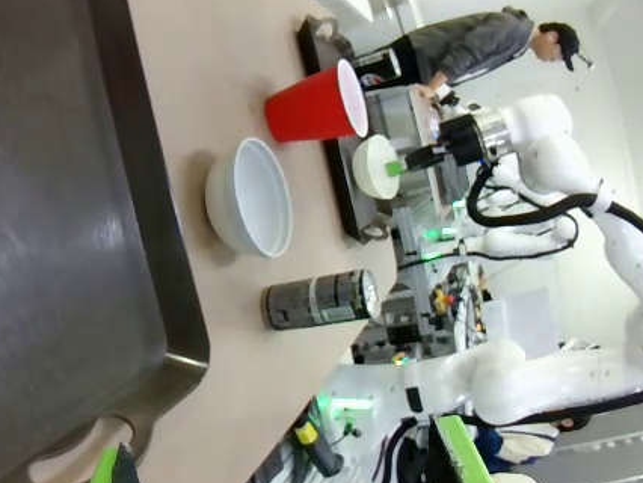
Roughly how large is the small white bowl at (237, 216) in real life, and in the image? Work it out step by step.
True span ≈ 10.1 cm
Edge pixels: (238, 147), (257, 254)
Apparent span = √((257 − 238)² + (254 − 147)²) = 109 px
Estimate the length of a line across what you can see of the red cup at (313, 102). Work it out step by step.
True span ≈ 7.4 cm
Edge pixels: (302, 80), (331, 138)
Apparent span = √((331 − 302)² + (138 − 80)²) = 65 px
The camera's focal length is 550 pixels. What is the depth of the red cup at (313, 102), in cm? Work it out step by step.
Distance = focal length × true span / apparent span = 550 × 7.4 / 65 = 62.6 cm
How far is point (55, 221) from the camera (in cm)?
34.3
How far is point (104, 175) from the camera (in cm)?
39.4
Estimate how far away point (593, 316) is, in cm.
348.1
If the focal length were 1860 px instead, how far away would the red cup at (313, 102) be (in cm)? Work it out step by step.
Distance = focal length × true span / apparent span = 1860 × 7.4 / 65 = 211.8 cm
